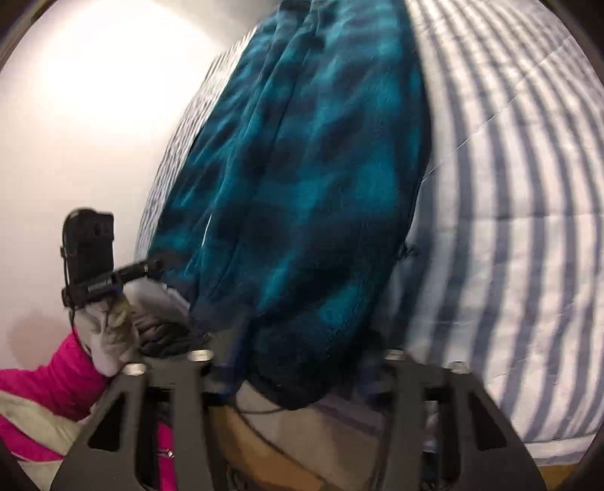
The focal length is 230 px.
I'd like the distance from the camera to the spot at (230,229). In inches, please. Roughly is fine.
approximately 7 inches

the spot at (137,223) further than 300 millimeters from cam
yes

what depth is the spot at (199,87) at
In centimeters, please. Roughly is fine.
approximately 58 centimeters

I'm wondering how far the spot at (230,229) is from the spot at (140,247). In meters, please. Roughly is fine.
approximately 0.44 meters

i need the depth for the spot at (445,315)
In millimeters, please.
approximately 106 millimeters

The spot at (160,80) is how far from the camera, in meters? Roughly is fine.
approximately 0.51 meters

